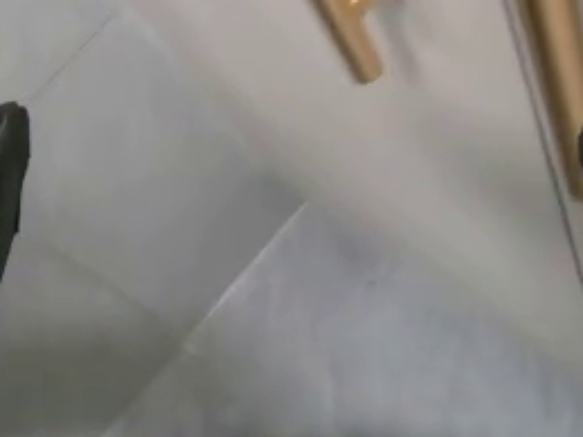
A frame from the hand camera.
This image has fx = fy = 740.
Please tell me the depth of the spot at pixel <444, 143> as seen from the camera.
It's 30.3 cm away.

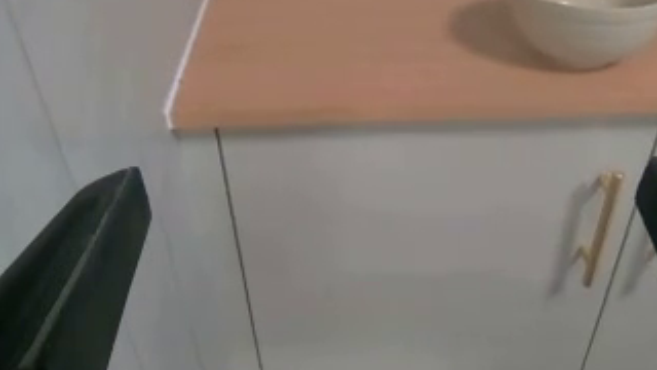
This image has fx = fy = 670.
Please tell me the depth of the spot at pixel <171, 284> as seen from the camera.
It's 55.6 cm away.

